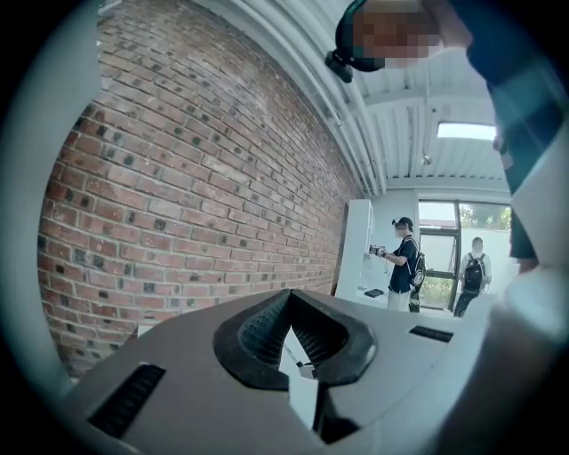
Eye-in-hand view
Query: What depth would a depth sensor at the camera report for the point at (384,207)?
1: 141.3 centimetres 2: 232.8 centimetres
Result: 2
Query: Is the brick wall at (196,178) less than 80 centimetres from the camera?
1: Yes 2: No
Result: 1
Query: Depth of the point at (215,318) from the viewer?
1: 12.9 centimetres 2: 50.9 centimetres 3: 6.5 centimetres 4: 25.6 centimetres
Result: 3
